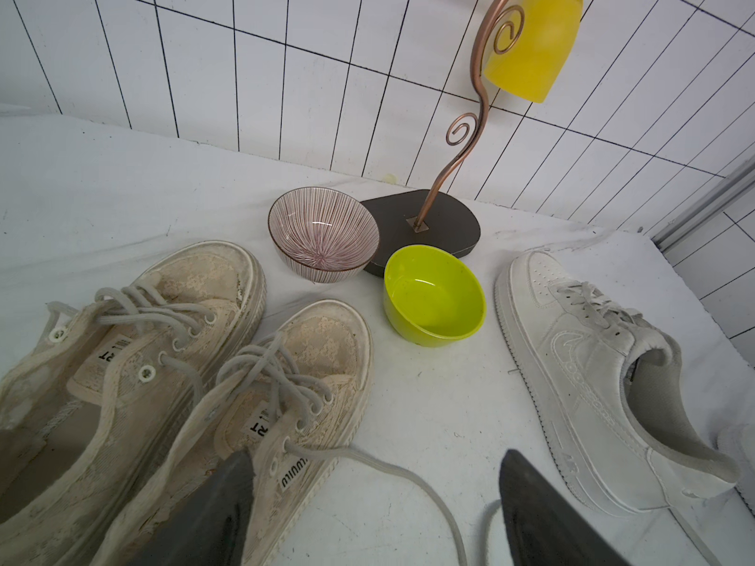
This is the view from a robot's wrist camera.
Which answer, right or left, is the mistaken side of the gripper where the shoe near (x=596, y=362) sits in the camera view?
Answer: left
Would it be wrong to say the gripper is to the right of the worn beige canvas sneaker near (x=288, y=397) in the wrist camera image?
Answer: no
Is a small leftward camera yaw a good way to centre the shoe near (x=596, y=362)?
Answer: no
